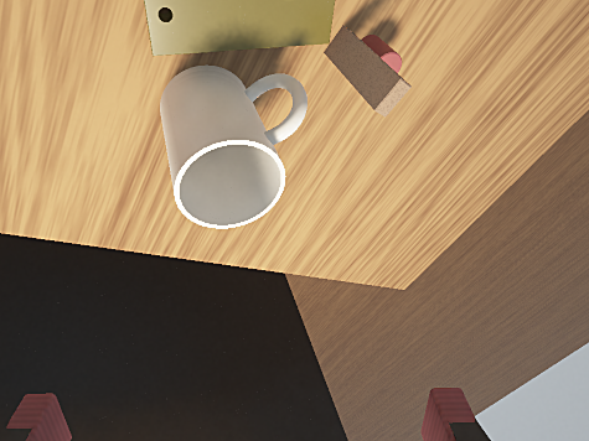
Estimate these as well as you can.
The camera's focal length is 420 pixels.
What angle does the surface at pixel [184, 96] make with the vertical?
0°
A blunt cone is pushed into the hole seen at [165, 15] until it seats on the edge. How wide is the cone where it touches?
9 mm
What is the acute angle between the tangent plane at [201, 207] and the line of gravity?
0°
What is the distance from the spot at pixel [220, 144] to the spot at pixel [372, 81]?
113 mm
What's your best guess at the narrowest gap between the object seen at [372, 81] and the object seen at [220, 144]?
35 mm
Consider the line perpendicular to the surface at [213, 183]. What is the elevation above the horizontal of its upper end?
0°
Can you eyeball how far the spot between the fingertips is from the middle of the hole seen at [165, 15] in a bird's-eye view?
27 mm
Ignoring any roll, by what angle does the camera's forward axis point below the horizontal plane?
42°
